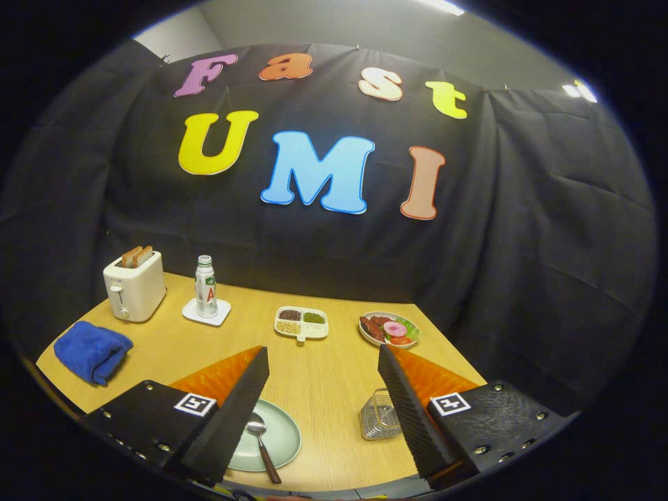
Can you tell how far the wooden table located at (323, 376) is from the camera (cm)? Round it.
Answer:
44cm.
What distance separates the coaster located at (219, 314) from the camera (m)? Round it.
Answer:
0.59m.
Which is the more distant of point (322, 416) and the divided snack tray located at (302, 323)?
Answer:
The divided snack tray located at (302, 323).
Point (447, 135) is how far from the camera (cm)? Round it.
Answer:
68cm.
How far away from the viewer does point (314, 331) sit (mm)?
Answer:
601mm.
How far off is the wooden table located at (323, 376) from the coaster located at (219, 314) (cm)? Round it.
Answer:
36cm.
